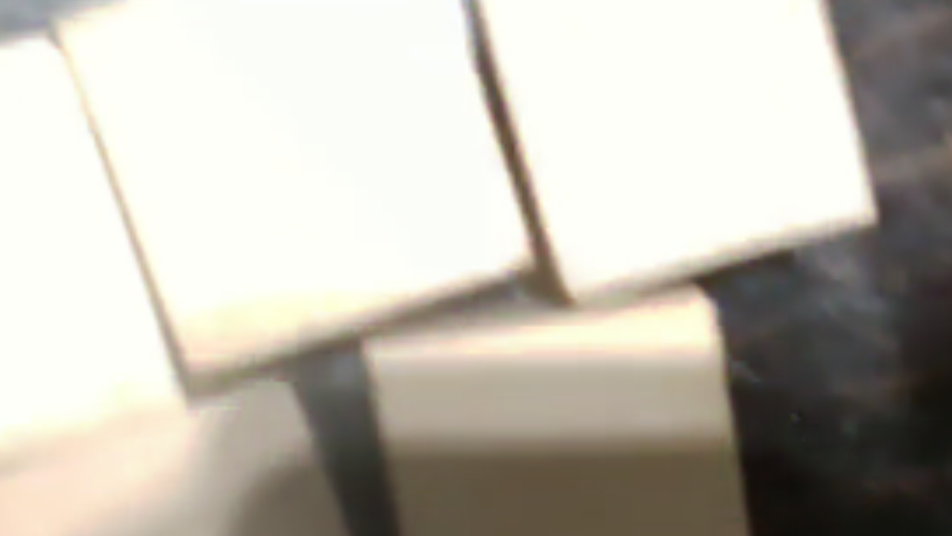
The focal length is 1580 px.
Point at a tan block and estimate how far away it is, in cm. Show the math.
Pixel: (551, 411)
Edge pixels: (398, 509), (735, 449)
Size in the image = sqrt((735 - 398)^2 + (509 - 449)^2) = 342 px
Physical size: about 4.9 cm
Distance from the camera = focal length * physical size / size in the image = 1580 * 4.9 / 342 = 22.6 cm
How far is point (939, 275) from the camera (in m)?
0.282
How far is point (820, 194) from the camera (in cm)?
22.5
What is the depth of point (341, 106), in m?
0.213
